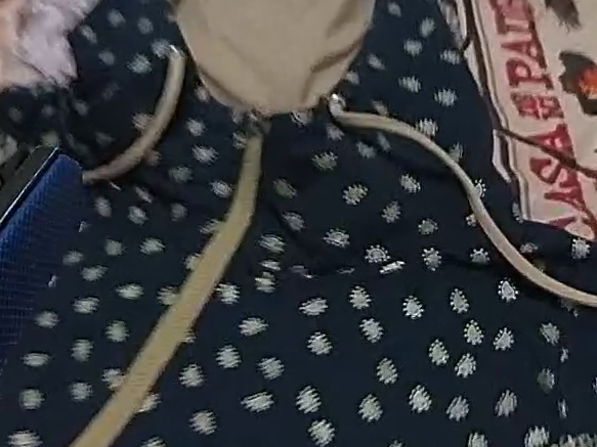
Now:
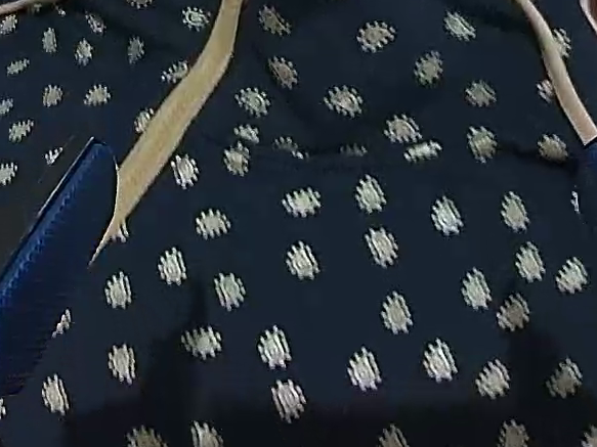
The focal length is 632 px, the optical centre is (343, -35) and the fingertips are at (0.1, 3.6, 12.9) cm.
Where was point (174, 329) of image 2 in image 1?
[235, 396]
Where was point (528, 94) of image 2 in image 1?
[460, 224]
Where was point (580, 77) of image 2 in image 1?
[494, 210]
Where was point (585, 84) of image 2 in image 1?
[498, 214]
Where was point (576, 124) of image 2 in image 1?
[494, 240]
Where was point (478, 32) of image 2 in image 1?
[423, 185]
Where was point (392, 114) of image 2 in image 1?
[370, 244]
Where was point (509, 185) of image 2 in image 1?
[453, 284]
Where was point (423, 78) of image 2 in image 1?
[388, 219]
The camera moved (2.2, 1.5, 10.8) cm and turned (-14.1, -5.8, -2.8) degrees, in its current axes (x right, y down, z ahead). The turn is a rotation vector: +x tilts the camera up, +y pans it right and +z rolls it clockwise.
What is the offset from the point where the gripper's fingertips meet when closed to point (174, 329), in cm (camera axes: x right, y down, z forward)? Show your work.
In image 1: (235, 396)
Lens distortion: too large to triangulate
Depth ≈ 16.8 cm
Right of the camera ≈ -5.3 cm
Down from the camera ≈ 11.4 cm
Offset = (right, down, depth) - fingertips = (-5.3, 11.4, 16.8) - (0.1, 3.6, 12.9) = (-5.4, 7.8, 3.9) cm
If I closed now, would that point be between the fingertips? no
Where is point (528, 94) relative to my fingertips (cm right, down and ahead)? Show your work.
In image 1: (460, 224)
Lens distortion: too large to triangulate
Depth ≈ 20.5 cm
Right of the camera ≈ 6.3 cm
Down from the camera ≈ 4.4 cm
Offset = (right, down, depth) - fingertips = (6.3, 4.4, 20.5) - (0.1, 3.6, 12.9) = (6.2, 0.8, 7.6) cm
If I closed now, would that point be between the fingertips? no
